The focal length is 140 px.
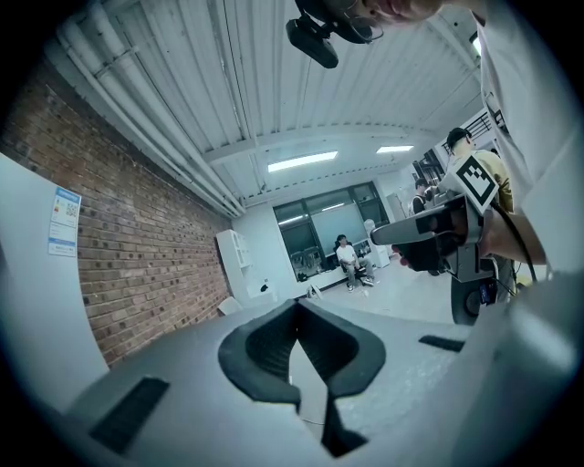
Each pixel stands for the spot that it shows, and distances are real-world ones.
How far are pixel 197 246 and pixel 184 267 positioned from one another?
0.421 m

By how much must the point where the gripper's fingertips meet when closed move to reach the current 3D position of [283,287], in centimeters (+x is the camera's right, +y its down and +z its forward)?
(-19.5, 134.1, 312.2)

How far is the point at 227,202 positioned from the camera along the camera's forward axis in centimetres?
250.2

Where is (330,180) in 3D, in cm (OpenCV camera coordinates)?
(114.1, -146.5, 373.9)

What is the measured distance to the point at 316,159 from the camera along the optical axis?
2075mm

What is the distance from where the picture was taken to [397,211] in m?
3.410

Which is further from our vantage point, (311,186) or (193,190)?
(311,186)

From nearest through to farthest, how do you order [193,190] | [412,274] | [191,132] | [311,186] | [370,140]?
[191,132]
[193,190]
[412,274]
[370,140]
[311,186]

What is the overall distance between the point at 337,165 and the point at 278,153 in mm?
1767

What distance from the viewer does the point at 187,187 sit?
164.0 centimetres

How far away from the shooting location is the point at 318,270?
3.712 meters

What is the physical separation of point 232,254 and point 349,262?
2.401 metres

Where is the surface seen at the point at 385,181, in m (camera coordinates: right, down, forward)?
(3.240, -1.720, 4.038)

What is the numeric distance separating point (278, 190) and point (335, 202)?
177.2 cm

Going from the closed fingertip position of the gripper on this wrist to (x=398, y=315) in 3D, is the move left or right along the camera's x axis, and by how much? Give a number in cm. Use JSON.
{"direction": "right", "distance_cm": 135.6}

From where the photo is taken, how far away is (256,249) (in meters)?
3.313

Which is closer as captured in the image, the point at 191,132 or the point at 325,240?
the point at 191,132

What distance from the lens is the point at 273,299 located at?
2.014 m

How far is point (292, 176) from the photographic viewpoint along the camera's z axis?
124.24 inches

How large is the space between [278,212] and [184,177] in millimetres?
2665

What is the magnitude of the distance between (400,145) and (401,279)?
2752 millimetres

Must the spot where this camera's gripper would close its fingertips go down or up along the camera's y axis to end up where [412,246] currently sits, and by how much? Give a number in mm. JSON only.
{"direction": "up", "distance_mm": 31}

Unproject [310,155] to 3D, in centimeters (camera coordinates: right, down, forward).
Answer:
(30.2, -116.1, 194.8)

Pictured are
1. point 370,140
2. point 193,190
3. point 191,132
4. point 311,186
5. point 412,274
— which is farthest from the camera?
point 311,186

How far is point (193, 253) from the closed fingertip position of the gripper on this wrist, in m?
1.776

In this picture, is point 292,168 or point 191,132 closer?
point 191,132

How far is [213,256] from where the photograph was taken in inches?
75.45
